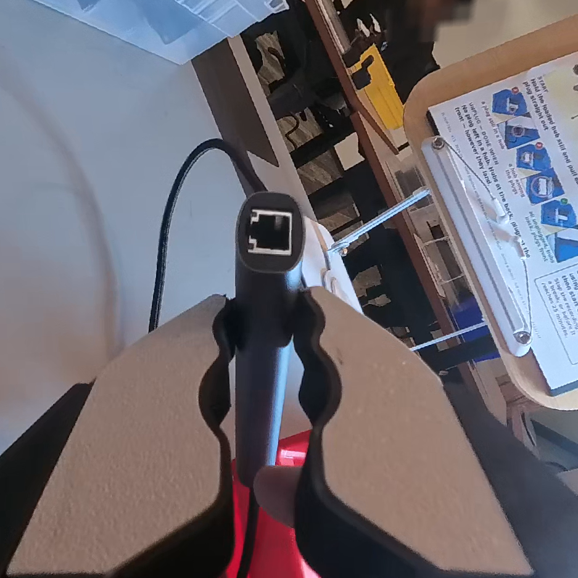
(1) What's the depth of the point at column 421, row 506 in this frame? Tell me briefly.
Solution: About 7.0 centimetres.
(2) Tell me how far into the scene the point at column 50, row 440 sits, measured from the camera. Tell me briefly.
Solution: About 7.9 centimetres.
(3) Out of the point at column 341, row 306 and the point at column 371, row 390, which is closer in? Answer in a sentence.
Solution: The point at column 371, row 390 is nearer.
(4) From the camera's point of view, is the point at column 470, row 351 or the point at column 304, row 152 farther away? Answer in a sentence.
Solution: My answer is the point at column 304, row 152.
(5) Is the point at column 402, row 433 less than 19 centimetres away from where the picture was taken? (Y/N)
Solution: Y
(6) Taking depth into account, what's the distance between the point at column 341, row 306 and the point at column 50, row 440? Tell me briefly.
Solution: Somewhere around 6.9 centimetres.
